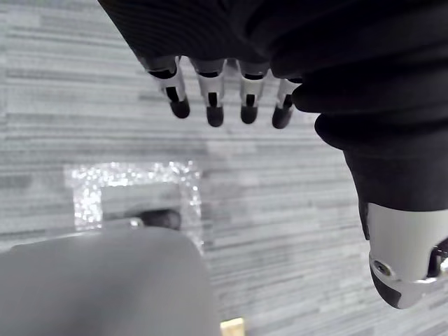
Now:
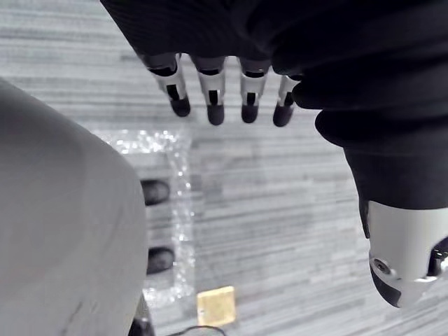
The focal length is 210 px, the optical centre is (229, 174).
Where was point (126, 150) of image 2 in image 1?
[140, 181]
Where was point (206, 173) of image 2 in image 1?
[215, 202]
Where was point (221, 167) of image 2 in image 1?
[230, 196]
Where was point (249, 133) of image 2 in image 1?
[255, 163]
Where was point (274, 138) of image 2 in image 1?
[278, 168]
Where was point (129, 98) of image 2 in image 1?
[145, 133]
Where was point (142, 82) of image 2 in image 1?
[157, 119]
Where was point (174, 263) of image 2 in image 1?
hidden
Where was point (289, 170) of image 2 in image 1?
[294, 197]
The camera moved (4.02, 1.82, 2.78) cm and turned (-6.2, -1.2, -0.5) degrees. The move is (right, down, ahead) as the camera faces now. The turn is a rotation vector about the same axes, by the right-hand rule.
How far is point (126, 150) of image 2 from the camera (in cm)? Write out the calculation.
Same point in image 1: (140, 181)
Lens distortion: small
Without the rotation = (140, 181) rotated by (6.2, 1.2, 0.5) degrees = (145, 158)
Parallax in x = 145 − 126 = 19 px
Pixels from centre = 145 − 229 = -84 px
Depth = (focal length × move right − pixels from centre × move ahead) ÷ parallax = (210 × 4.02 − (-84) × 2.78) ÷ 19 = (844.2 − (-233.52)) ÷ 19 = 1077.72 ÷ 19 = 56.7 cm
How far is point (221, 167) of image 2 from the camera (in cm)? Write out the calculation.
Same point in image 1: (230, 196)
Lens distortion: small
Without the rotation = (230, 196) rotated by (6.2, 1.2, 0.5) degrees = (234, 173)
Parallax in x = 234 − 221 = 13 px
Pixels from centre = 234 − 229 = 5 px
Depth = (focal length × move right − pixels from centre × move ahead) ÷ parallax = (210 × 4.02 − 5 × 2.78) ÷ 13 = (844.2 − 13.9) ÷ 13 = 830.3 ÷ 13 = 63.9 cm
